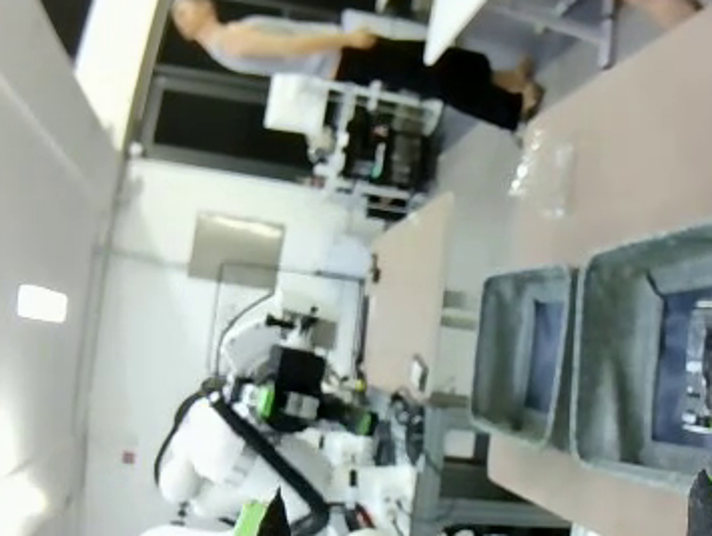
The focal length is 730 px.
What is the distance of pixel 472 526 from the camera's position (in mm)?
2182

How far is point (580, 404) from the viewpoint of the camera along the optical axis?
714 millimetres

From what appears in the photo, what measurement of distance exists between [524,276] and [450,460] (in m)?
1.352

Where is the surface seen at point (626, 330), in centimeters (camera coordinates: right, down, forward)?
(28.3, 6.4, 73.7)

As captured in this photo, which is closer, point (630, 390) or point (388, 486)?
point (630, 390)

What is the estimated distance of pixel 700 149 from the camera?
69.8 centimetres

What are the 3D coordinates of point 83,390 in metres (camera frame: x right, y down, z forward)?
(-2.077, 0.890, 5.269)

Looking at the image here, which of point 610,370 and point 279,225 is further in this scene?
point 279,225

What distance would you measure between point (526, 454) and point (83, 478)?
518.8cm

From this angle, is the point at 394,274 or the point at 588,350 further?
the point at 394,274

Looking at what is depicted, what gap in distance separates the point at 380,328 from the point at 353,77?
1174 millimetres

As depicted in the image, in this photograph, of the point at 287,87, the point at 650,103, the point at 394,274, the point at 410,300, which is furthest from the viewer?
the point at 287,87

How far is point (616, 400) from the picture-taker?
718 millimetres

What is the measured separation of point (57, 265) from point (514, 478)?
156.98 inches

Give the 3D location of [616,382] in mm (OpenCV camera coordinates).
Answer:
(269, 118, 725)

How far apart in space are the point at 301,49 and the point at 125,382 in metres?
3.415

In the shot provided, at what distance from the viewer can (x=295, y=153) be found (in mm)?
5702

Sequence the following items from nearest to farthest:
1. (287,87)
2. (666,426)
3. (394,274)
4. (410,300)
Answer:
1. (666,426)
2. (410,300)
3. (394,274)
4. (287,87)

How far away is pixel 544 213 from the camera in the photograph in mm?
1087

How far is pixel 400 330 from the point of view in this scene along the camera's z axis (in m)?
2.312

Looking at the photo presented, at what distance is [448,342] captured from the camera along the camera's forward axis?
205.4cm

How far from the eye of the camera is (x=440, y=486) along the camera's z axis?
2.094 meters

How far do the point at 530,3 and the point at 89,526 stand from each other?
16.041ft
